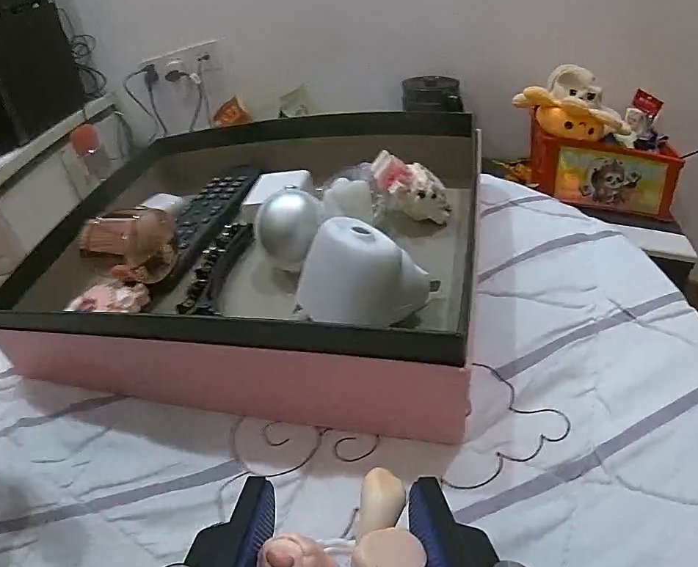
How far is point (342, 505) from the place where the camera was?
15.5 centimetres

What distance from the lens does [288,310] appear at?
243mm

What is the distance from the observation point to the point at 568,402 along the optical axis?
0.176 m

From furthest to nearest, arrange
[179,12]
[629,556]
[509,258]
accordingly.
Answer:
[179,12] → [509,258] → [629,556]

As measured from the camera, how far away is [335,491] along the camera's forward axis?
0.528ft

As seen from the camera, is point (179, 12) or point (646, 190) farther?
point (179, 12)

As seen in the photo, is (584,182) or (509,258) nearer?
(509,258)

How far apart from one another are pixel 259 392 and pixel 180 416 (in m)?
0.051

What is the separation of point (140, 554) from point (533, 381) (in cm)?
18.6

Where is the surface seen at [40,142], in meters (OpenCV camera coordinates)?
(-0.754, -0.399, 0.911)

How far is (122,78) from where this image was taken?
113.2 centimetres

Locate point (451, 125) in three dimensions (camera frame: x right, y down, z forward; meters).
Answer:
(0.074, -0.120, 0.318)

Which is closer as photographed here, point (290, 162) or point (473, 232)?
point (473, 232)

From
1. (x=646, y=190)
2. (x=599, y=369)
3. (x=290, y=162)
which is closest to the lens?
(x=599, y=369)

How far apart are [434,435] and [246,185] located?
0.824ft

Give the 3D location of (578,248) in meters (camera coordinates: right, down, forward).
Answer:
(0.142, -0.028, 0.258)

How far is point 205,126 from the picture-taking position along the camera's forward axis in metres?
1.195

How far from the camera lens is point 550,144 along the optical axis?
82.7 centimetres

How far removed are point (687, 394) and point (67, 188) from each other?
4.182 ft

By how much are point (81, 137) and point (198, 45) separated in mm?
383

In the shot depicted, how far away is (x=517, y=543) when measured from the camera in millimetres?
133

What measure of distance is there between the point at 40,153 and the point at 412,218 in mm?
1063

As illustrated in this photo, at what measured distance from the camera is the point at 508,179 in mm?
1003
